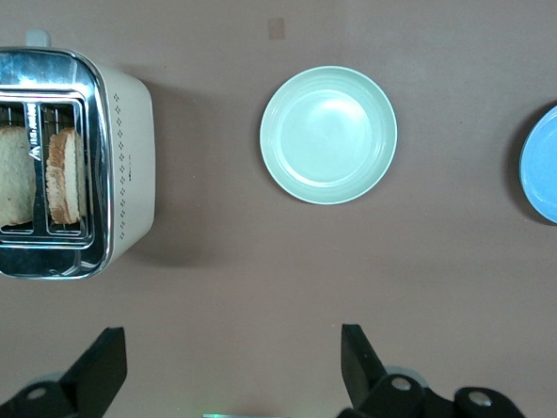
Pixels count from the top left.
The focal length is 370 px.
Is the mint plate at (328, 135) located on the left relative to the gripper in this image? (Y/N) N
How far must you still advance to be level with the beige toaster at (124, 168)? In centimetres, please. 26.4cm
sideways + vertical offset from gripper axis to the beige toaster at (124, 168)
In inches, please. left 5.7in; up 2.8in
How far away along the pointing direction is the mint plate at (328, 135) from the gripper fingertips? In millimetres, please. 392mm
